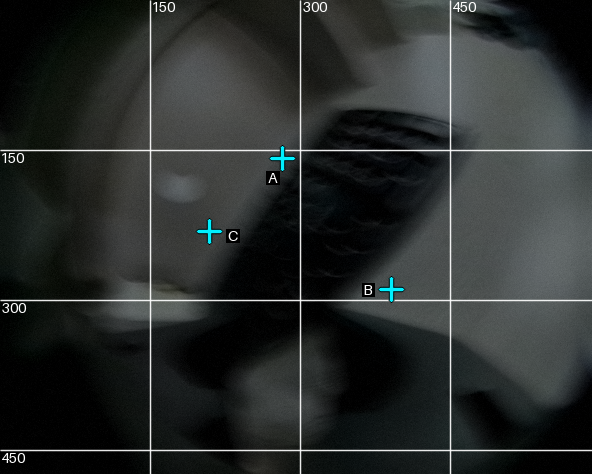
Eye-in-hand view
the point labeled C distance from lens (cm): 27
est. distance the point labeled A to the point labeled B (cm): 22
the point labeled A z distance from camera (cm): 20
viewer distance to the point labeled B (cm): 8
